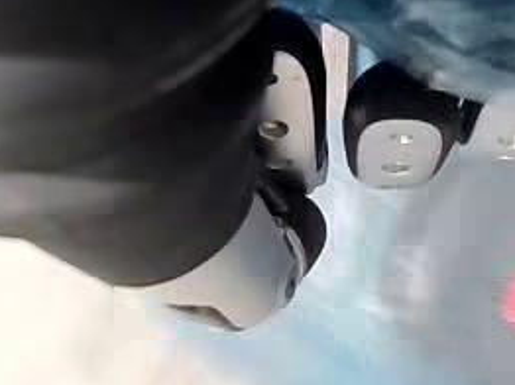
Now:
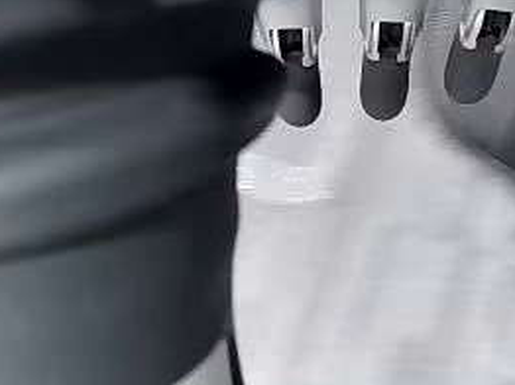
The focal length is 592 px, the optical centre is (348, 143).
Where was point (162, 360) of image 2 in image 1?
on the gripper
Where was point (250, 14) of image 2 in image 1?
on the gripper
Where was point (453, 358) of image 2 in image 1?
out of view
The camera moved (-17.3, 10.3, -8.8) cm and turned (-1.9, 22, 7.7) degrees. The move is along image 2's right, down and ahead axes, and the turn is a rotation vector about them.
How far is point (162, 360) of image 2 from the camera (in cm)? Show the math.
In image 1: it moves with the camera, so can't triangulate
Depth ≈ 6.0 cm
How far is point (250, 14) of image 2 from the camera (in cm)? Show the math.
In image 1: it moves with the camera, so can't triangulate
Depth ≈ 5.8 cm
